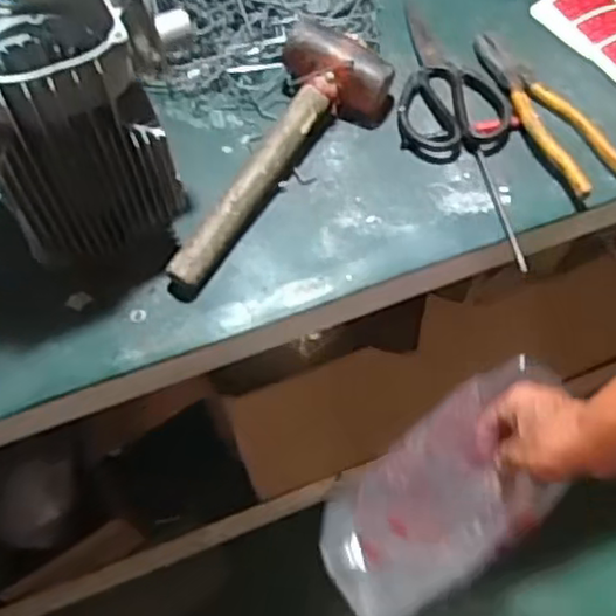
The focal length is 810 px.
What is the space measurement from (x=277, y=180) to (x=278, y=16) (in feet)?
0.657

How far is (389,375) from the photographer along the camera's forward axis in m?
1.155

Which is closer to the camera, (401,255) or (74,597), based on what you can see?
(401,255)

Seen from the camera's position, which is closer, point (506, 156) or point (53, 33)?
point (53, 33)

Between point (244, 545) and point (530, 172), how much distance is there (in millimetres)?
773

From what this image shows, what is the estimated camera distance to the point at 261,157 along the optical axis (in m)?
0.692

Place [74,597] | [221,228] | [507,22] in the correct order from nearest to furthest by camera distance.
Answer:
1. [221,228]
2. [507,22]
3. [74,597]

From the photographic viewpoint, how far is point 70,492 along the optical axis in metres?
1.117

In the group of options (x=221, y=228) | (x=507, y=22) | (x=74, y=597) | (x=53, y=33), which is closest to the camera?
(x=53, y=33)

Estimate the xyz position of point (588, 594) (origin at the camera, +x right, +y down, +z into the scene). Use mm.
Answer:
(420, 429, 1180)

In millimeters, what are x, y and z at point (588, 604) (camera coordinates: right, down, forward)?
(418, 443, 1174)

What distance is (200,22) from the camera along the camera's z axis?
0.785 m

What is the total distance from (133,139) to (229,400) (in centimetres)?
56.1

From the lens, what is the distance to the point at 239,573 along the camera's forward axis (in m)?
1.233

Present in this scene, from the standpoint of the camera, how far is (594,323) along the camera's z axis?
3.882 ft

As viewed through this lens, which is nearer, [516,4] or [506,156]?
[506,156]

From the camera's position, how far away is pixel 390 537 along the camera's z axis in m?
0.751

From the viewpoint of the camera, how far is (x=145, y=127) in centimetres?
58.4

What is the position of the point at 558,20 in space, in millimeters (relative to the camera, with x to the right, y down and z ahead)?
(251, -289, 802)

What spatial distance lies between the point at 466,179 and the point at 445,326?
474 mm

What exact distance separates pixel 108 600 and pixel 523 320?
2.437ft

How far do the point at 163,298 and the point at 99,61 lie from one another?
0.210m

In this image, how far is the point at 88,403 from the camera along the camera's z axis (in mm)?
655
